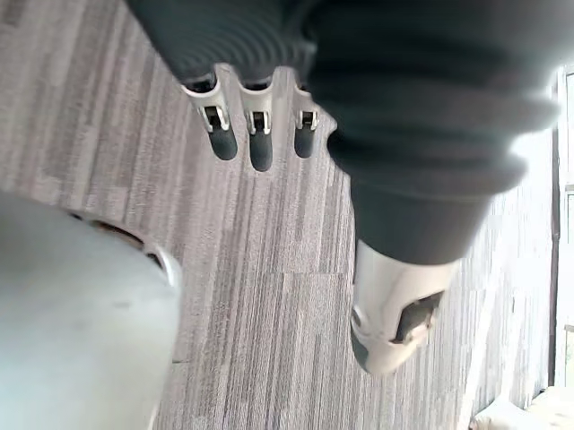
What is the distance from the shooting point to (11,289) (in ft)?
0.356

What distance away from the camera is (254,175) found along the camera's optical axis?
671 millimetres

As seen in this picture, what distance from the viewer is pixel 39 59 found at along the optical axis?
16.91 inches

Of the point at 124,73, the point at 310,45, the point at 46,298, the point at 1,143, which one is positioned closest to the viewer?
the point at 310,45

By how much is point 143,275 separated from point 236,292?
0.514 m

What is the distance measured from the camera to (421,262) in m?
0.084

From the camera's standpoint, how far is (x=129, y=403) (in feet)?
0.405

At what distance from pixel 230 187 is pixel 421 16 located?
0.610 meters

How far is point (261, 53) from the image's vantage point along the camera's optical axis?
7.4 centimetres

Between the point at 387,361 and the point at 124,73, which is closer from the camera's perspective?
the point at 387,361

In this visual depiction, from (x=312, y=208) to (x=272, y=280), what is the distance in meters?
0.236

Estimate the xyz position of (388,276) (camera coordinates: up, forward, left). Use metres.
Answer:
(-0.018, 0.092, -0.032)

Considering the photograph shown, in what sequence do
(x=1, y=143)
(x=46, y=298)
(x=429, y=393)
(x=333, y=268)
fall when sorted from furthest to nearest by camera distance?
1. (x=429, y=393)
2. (x=333, y=268)
3. (x=1, y=143)
4. (x=46, y=298)

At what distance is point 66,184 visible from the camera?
0.452m

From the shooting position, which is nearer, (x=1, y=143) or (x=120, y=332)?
(x=120, y=332)

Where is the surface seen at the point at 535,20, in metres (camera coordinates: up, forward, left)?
(0.039, 0.052, -0.047)

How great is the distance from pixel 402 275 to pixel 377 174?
42mm

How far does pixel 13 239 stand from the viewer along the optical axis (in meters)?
0.118

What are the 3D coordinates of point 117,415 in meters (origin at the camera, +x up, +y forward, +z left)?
(-0.083, 0.118, 0.077)

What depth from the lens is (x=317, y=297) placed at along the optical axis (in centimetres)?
79.8

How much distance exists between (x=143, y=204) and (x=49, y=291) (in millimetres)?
449

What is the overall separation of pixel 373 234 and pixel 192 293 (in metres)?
0.572
